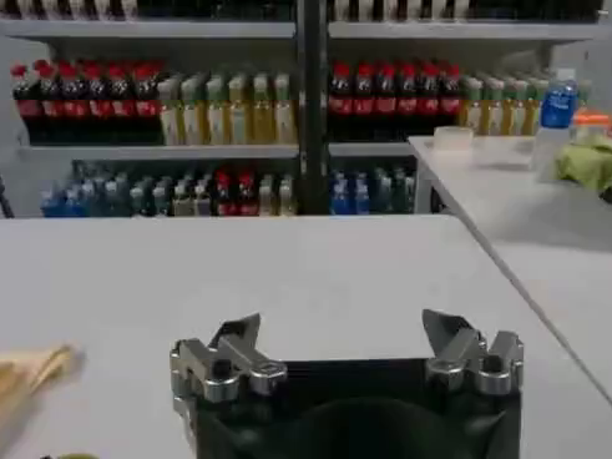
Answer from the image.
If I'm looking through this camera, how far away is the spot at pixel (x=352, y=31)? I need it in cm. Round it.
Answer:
123 cm
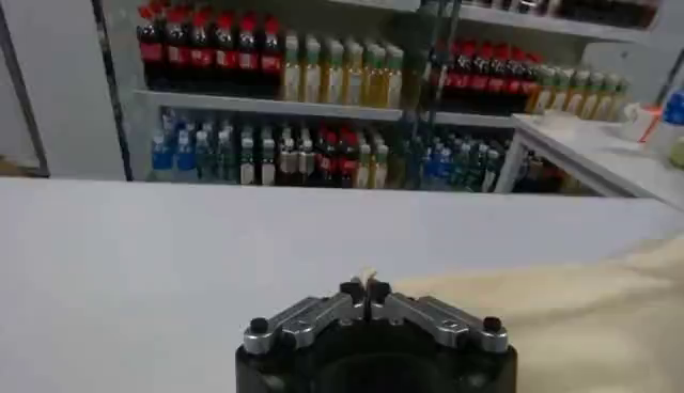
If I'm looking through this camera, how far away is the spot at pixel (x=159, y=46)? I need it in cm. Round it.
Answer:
107 cm
